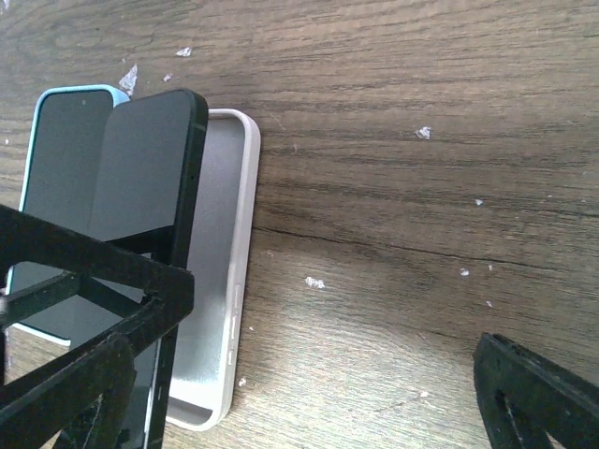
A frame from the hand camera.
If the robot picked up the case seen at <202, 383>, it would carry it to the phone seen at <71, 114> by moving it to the left in the frame.
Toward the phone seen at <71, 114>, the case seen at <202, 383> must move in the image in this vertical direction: up.
